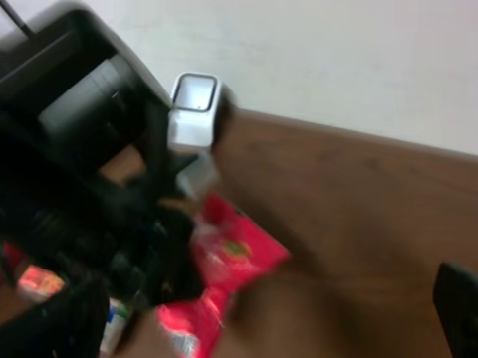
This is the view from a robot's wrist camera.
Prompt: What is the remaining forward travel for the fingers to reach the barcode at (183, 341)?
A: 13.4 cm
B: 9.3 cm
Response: A

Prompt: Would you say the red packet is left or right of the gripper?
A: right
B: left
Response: B

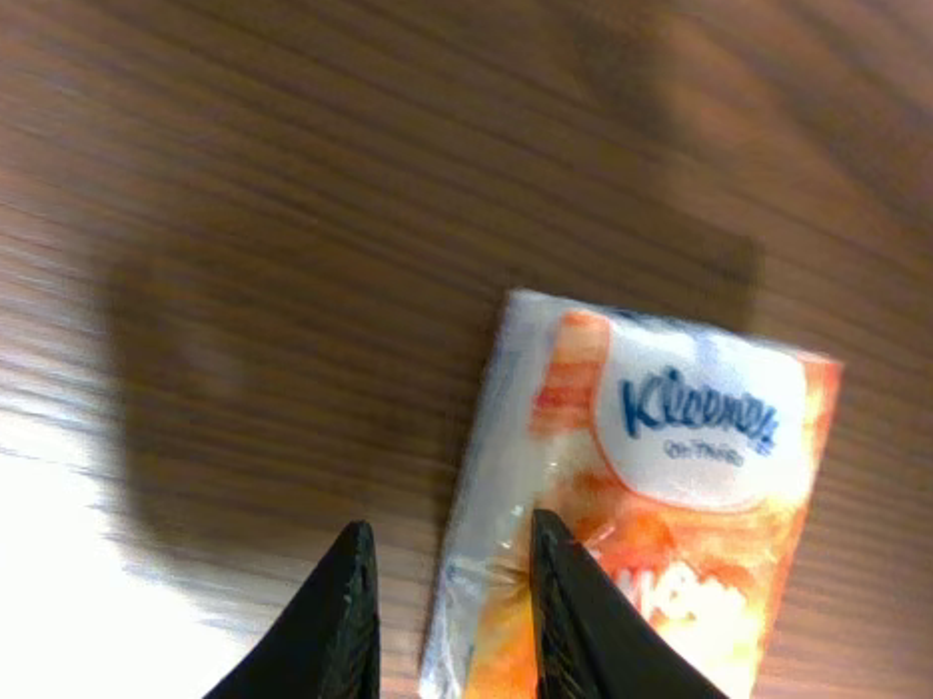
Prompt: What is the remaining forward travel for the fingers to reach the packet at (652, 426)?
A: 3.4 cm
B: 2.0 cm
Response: B

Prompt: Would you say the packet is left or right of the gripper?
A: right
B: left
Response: A

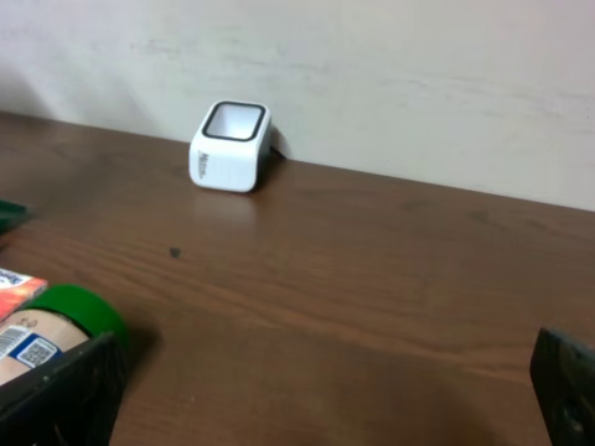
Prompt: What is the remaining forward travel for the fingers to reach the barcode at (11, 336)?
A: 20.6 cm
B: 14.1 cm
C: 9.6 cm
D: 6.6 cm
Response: C

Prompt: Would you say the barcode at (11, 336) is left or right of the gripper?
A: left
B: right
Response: A

